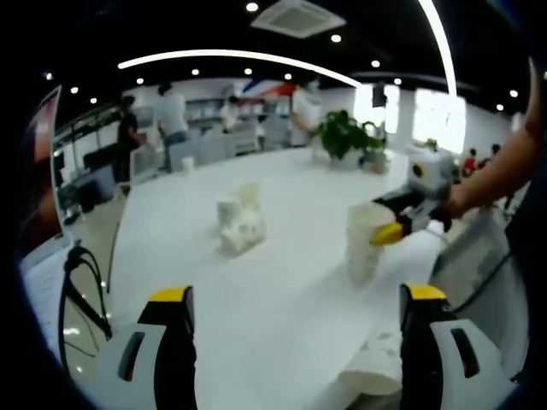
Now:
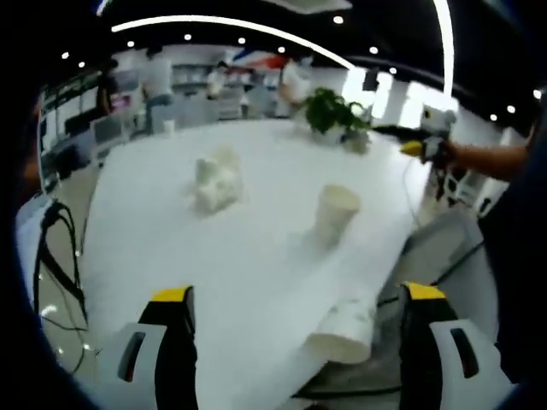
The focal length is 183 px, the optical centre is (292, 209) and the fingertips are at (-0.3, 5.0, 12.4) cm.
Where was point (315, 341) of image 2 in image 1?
[347, 378]
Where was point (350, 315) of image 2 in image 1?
[381, 350]
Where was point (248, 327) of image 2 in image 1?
[278, 367]
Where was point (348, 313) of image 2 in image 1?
[379, 349]
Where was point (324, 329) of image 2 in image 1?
[355, 366]
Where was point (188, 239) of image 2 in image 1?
[215, 282]
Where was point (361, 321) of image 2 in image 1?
[392, 355]
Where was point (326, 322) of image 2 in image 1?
[357, 359]
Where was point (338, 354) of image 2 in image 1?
[371, 388]
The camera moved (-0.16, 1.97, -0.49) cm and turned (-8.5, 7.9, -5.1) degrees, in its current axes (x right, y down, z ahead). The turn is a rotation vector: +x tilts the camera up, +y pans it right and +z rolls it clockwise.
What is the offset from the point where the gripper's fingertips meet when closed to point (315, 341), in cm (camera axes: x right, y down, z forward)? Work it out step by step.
Same point in image 1: (347, 378)
Lens distortion: too large to triangulate
Depth by eye ≈ 16.7 cm
Right of the camera ≈ 2.7 cm
Down from the camera ≈ 14.9 cm
From the fingertips = (right, down, depth) - fingertips = (2.7, 14.9, 16.7) - (-0.3, 5.0, 12.4) = (3.0, 9.9, 4.3) cm
Between the fingers? no
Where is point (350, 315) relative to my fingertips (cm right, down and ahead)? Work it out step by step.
Same point in image 1: (381, 350)
Lens distortion: too large to triangulate
Depth by eye ≈ 16.6 cm
Right of the camera ≈ 6.3 cm
Down from the camera ≈ 11.3 cm
From the fingertips = (right, down, depth) - fingertips = (6.3, 11.3, 16.6) - (-0.3, 5.0, 12.4) = (6.6, 6.3, 4.2) cm
Between the fingers? no
